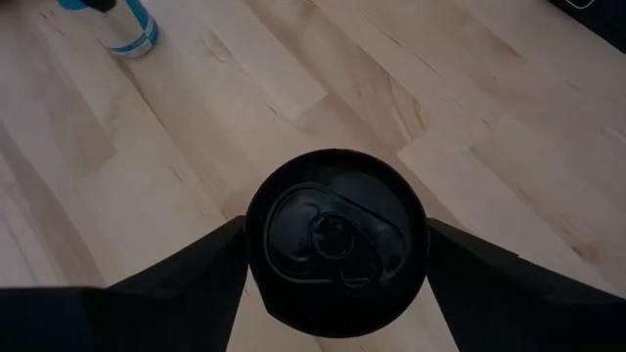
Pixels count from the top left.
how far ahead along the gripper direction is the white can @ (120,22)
about 0.210 meters
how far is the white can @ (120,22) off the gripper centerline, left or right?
left: 0.183 meters
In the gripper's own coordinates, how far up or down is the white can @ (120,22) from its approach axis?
up: 0.091 meters
